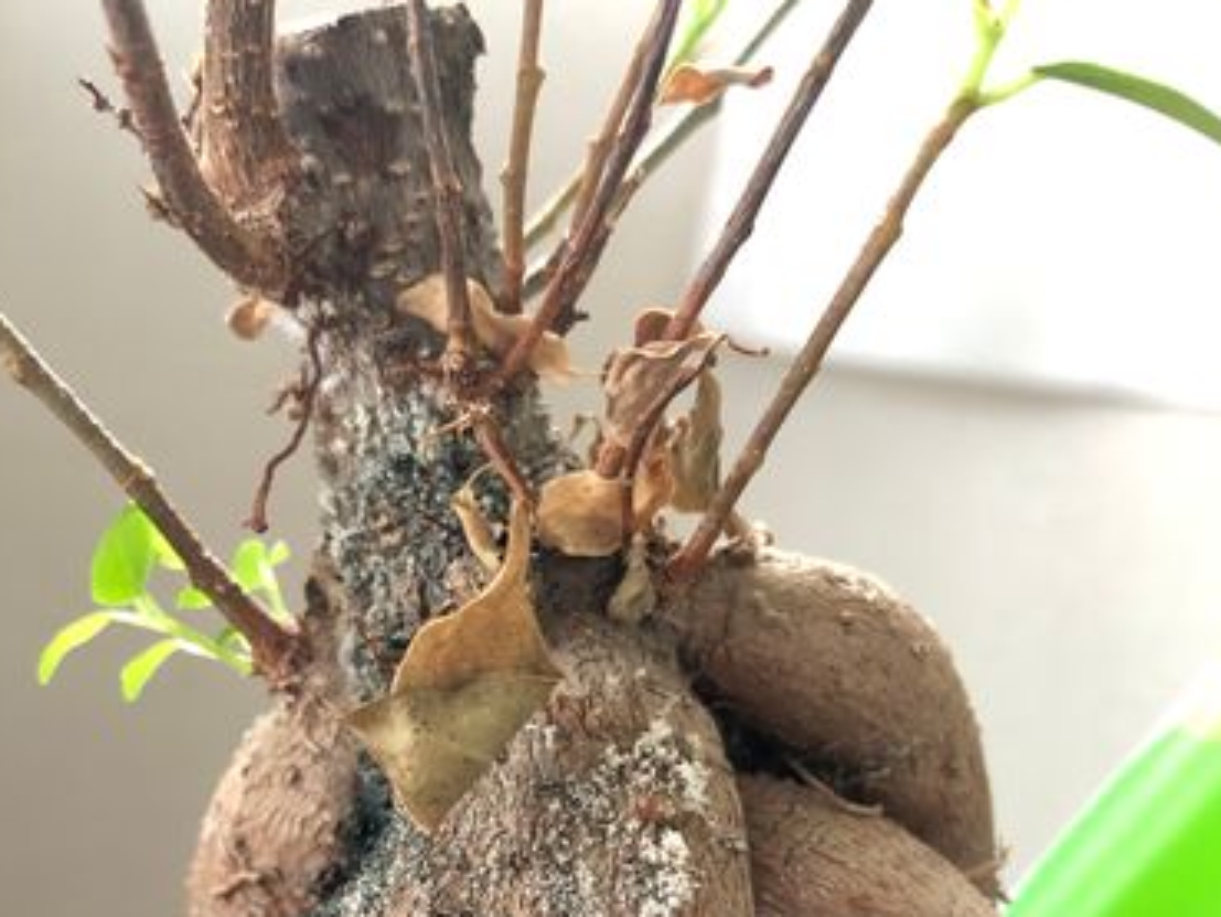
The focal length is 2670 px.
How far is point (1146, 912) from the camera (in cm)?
38.5
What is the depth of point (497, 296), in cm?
31.3
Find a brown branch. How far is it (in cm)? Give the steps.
Location: (818, 345)
Opposite edges: (673, 584), (964, 100)
Size in pixels = √((964 − 673)² + (584 − 100)²) = 565 px
Physical size ≈ 6.3 cm
Depth = focal length × physical size / size in pixels = 2670 × 6.3 / 565 = 29.8 cm
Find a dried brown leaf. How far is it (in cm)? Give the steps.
Location: (488, 326)
Opposite edges: (408, 286), (577, 369)
Size in pixels = √((577 − 408)² + (369 − 286)²) = 188 px
Physical size ≈ 2.1 cm
Depth = focal length × physical size / size in pixels = 2670 × 2.1 / 188 = 29.8 cm
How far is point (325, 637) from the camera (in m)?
0.336
